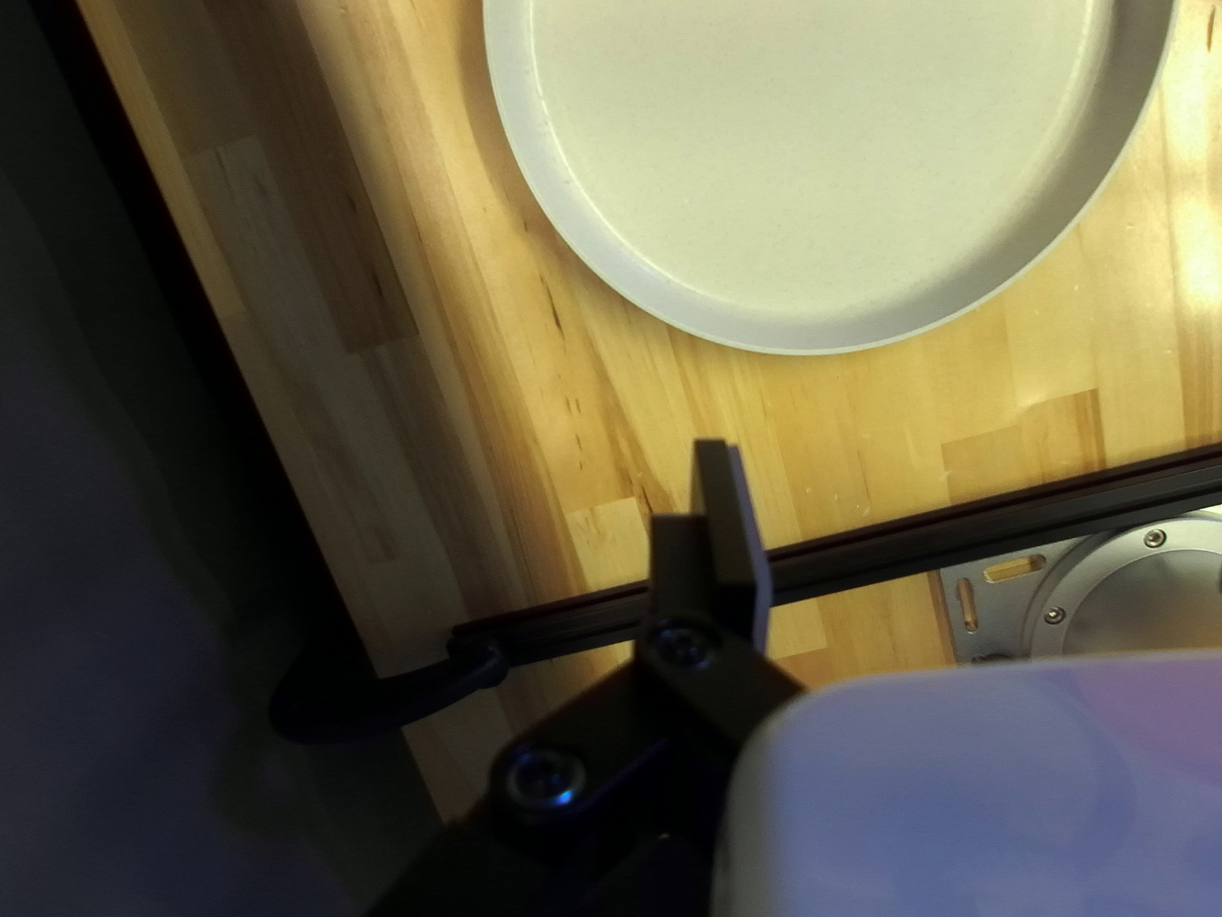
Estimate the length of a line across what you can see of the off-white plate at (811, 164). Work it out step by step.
Actual size ~ 22.3 cm
Opposite edges: (525, 177), (1106, 177)
Size in pixels = 1106 - 525 = 581 px
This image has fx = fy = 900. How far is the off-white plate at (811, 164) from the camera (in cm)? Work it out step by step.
Distance = focal length * actual size / size in pixels = 900 * 22.3 / 581 = 34.5 cm
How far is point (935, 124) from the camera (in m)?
0.354
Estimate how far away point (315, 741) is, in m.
0.444
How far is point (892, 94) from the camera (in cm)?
35.1
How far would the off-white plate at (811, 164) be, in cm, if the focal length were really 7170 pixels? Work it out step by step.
Distance = focal length * actual size / size in pixels = 7170 * 22.3 / 581 = 275.2 cm
